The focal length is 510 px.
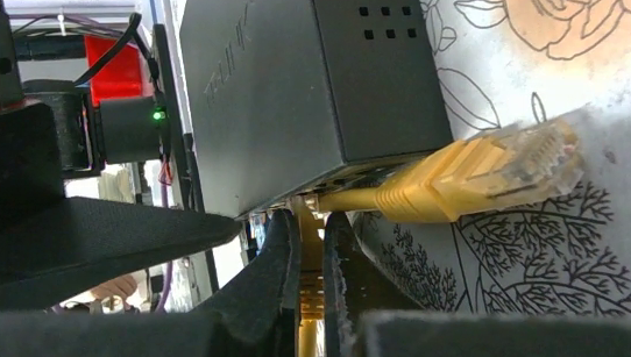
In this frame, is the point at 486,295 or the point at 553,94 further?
the point at 486,295

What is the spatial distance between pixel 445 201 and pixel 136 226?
0.120 meters

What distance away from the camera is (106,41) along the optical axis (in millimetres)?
799

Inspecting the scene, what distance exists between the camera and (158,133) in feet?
1.539

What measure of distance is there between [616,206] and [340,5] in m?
0.060

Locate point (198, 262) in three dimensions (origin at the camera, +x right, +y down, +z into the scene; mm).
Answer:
(-103, 74, 450)

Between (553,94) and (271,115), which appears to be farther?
(271,115)

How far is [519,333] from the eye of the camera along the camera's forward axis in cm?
3.3

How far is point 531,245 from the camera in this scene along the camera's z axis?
8.6cm

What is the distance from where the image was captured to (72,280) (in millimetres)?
151

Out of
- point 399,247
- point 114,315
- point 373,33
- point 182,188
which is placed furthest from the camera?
point 182,188

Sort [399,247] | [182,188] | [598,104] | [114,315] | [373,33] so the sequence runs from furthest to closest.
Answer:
[182,188] → [399,247] → [373,33] → [598,104] → [114,315]

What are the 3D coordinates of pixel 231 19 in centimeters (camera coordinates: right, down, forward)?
(-2.6, -4.9, 15.3)

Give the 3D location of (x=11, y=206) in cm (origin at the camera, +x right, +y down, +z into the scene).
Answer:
(-10.6, 1.0, 17.5)

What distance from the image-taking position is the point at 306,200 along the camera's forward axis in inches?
5.28

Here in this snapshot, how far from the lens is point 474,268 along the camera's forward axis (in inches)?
3.98

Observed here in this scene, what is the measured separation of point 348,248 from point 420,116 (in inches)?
1.24

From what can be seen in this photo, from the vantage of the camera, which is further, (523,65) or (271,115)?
(271,115)

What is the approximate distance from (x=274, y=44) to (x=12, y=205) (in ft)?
0.389

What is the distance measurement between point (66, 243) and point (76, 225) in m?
0.014

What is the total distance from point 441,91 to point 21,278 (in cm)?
12.7

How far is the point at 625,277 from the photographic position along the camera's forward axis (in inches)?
2.78

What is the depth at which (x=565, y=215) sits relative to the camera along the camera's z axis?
79mm
